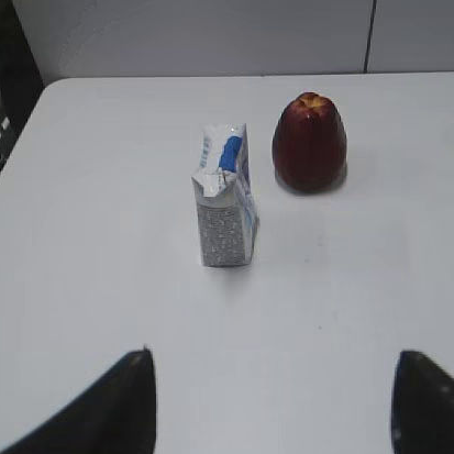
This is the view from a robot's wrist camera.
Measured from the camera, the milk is 37 centimeters away.
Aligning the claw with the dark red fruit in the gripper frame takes 3 centimeters right and 0 centimeters up.
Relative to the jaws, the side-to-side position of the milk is 3 centimeters left.
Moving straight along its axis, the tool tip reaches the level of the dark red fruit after 33 centimeters.
